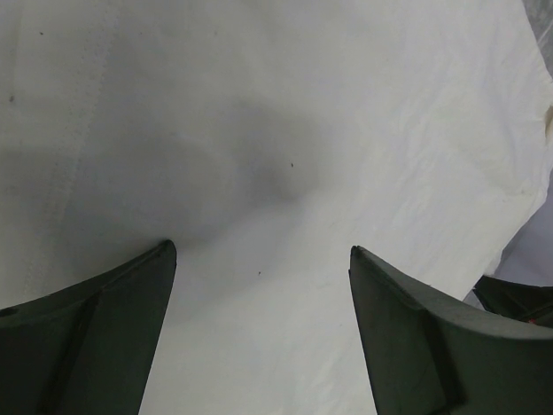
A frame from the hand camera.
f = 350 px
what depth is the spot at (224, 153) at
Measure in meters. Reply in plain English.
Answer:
Roughly 0.146 metres.
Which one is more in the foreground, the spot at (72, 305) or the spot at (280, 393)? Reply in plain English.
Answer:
It's the spot at (72, 305).
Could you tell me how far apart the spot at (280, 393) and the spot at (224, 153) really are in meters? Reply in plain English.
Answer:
Approximately 0.230 metres.
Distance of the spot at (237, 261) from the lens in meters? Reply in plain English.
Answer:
It's about 0.181 metres away.
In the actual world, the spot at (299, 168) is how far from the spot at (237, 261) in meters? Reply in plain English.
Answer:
They're about 0.058 metres apart.
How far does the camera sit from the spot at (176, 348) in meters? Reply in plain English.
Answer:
Close to 0.184 metres.
